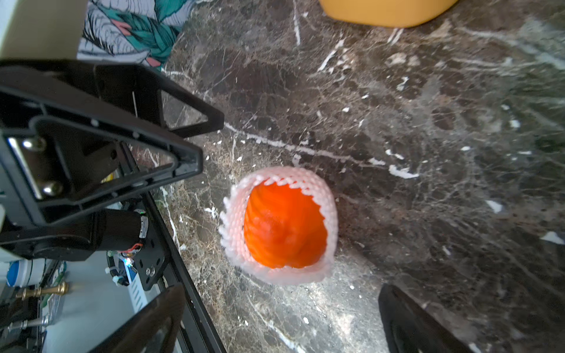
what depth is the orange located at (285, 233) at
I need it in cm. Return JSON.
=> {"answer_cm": 13.9}
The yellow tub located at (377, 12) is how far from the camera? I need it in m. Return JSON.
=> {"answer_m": 0.176}
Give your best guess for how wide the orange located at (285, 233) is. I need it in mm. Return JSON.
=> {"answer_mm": 60}
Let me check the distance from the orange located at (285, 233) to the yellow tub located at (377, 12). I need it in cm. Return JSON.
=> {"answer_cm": 19.7}
